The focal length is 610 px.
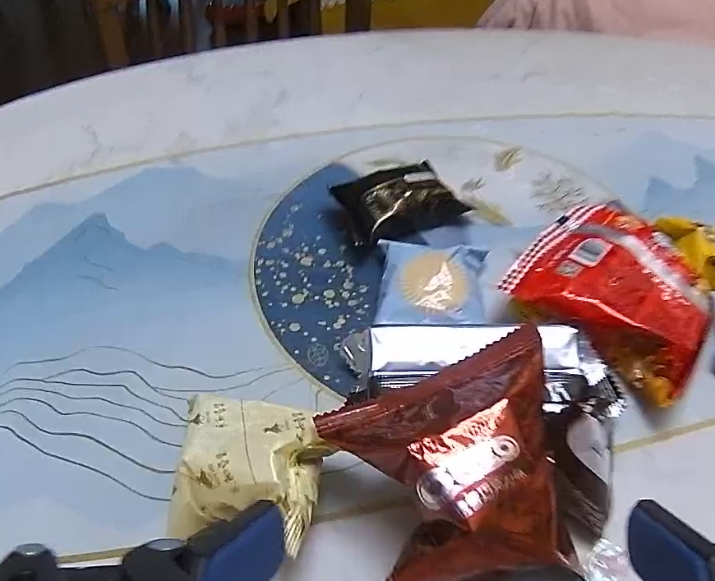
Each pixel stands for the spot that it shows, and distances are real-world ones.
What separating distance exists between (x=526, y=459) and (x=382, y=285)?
0.467ft

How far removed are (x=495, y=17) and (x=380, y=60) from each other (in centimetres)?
36.6

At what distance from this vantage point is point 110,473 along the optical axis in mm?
261

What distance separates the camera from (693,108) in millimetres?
502

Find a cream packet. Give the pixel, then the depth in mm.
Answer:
[233,463], 209 mm

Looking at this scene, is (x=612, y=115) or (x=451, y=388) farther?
(x=612, y=115)

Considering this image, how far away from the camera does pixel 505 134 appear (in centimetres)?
44.8

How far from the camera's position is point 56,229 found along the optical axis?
38.8 cm

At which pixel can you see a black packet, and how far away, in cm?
[398,200], 35.1 cm

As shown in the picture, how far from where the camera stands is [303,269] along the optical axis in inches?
13.70

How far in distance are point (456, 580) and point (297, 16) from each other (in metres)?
1.973

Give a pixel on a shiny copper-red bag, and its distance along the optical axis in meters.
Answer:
(480, 463), 0.194 meters

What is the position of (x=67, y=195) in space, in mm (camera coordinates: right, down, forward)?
(-214, -74, 415)

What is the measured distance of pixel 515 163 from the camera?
420mm

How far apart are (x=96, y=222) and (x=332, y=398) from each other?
218 mm

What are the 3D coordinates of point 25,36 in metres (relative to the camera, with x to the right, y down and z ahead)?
(-1.887, -1.440, 2.873)

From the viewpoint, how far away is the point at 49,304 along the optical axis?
0.338 m

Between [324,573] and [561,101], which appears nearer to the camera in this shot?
[324,573]

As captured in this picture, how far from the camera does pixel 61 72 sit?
2444 millimetres

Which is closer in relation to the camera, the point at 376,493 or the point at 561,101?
the point at 376,493
